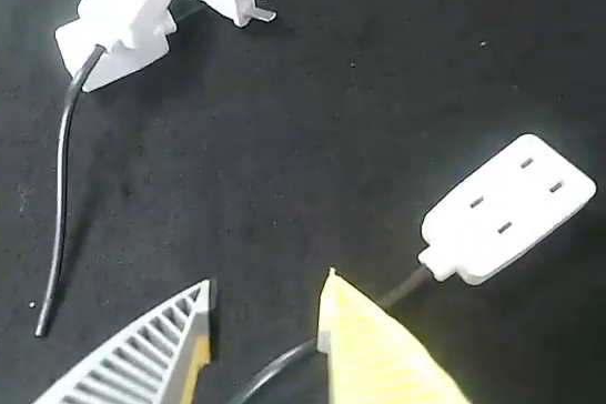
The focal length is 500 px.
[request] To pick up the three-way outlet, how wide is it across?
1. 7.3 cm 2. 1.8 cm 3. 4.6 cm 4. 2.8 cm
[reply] 4.
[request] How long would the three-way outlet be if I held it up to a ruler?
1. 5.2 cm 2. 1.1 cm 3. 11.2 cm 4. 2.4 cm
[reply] 1.
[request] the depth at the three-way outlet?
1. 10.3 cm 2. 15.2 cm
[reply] 2.
